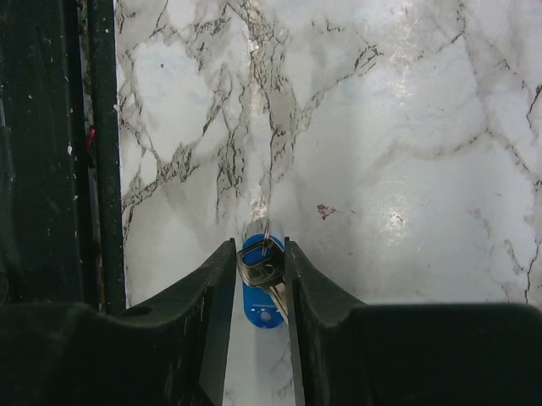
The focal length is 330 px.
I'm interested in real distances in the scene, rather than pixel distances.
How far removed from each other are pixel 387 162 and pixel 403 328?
0.405 ft

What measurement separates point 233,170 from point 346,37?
0.078 metres

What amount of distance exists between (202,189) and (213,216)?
0.048 ft

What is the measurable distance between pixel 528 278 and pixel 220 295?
0.131 m

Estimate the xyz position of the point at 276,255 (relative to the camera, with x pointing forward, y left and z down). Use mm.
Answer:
(160, -2, 24)

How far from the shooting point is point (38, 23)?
0.571 feet

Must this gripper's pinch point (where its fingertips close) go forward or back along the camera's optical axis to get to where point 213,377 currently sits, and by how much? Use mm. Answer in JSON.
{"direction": "back", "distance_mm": 57}

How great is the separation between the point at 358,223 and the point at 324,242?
0.018 m

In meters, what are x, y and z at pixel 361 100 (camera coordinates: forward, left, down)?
(0.145, -0.038, -0.046)

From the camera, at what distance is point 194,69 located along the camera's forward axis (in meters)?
0.159

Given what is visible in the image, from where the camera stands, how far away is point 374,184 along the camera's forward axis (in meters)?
0.148

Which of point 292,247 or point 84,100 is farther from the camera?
point 84,100

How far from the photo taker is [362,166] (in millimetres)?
149

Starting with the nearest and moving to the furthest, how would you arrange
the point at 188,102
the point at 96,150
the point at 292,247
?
the point at 292,247 < the point at 188,102 < the point at 96,150

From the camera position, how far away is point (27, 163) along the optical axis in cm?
18.7

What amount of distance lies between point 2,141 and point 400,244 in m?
0.222

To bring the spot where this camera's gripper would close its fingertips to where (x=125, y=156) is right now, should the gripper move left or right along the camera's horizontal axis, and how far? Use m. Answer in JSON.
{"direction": "left", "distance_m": 0.071}

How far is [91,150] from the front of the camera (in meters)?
0.182

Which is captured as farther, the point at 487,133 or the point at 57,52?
the point at 57,52

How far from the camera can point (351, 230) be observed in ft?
0.503

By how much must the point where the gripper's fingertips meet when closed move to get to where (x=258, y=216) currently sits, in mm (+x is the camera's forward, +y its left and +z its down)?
(13, 1, -14)

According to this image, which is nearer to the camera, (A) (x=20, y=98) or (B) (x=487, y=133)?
(B) (x=487, y=133)

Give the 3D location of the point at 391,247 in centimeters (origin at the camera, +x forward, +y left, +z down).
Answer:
(15.1, -5.4, 1.9)

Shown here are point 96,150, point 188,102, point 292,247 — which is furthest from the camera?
point 96,150

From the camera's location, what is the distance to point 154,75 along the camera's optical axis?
0.163m

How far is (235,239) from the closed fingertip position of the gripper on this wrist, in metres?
0.021

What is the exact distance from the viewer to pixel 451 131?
0.139 m
